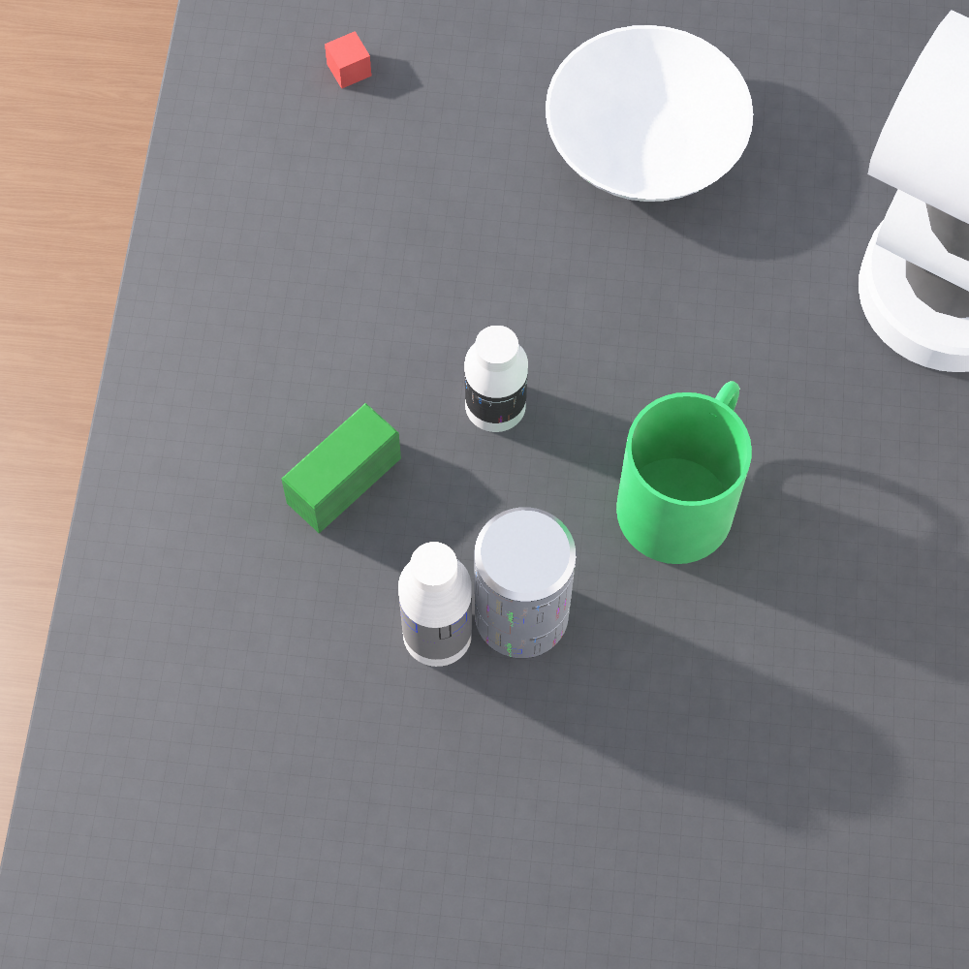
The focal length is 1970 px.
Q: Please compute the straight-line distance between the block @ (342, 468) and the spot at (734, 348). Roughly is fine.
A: 1 foot
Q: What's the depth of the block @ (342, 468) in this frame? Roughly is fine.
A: 5 feet
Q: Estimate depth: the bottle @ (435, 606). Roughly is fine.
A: 4 feet
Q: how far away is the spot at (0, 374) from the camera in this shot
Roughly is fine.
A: 8 feet
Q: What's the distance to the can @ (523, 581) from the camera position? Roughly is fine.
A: 4 feet
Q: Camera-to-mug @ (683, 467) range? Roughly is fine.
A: 5 feet
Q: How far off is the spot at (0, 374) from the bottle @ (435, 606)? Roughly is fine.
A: 4 feet
